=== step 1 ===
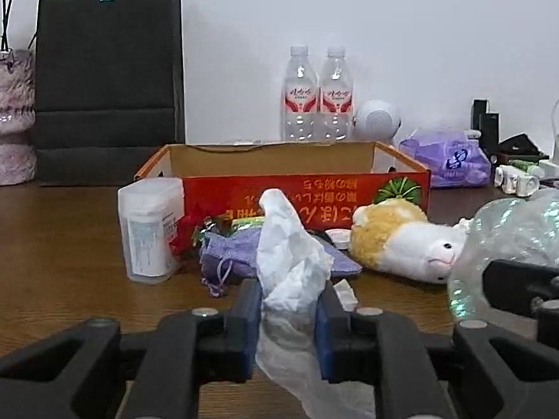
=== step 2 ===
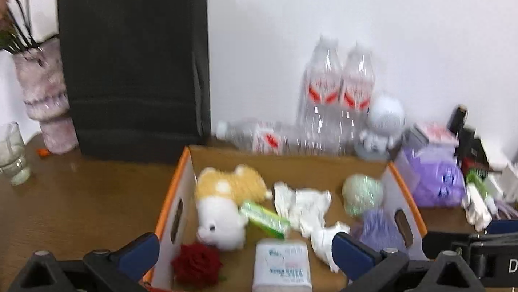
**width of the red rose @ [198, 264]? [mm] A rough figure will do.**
~57 millimeters

